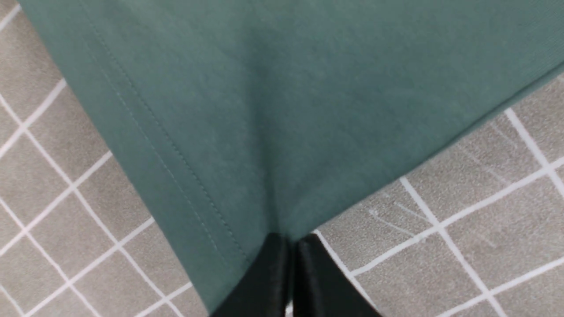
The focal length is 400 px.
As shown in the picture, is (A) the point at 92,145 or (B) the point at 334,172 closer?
(B) the point at 334,172

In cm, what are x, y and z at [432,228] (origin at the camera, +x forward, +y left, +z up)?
(17.7, -6.6, -2.9)

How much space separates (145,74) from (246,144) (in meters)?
0.056

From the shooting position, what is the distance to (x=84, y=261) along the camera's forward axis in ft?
0.745

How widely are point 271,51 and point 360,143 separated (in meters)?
0.054

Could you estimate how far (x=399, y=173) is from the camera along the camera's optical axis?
0.171 metres

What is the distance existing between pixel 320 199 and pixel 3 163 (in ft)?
0.581

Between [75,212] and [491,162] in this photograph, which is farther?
[75,212]

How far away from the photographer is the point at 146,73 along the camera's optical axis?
0.181 metres

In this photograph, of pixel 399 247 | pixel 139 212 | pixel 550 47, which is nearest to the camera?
pixel 550 47

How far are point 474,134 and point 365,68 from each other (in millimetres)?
52

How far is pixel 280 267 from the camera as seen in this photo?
93mm

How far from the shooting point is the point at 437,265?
181 mm

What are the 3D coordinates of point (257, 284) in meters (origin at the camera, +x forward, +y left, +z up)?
(0.085, 0.006, -0.026)

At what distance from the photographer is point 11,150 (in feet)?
0.709

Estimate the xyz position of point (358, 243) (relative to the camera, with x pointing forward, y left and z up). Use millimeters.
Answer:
(186, -35, -38)

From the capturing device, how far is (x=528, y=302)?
6.94 inches

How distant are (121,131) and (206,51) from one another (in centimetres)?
6.0

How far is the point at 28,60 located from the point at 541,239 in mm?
251

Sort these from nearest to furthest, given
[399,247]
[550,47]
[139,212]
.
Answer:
[550,47], [399,247], [139,212]

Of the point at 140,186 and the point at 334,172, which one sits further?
the point at 140,186

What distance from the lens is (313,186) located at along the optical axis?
0.177 m

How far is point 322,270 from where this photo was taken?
92mm
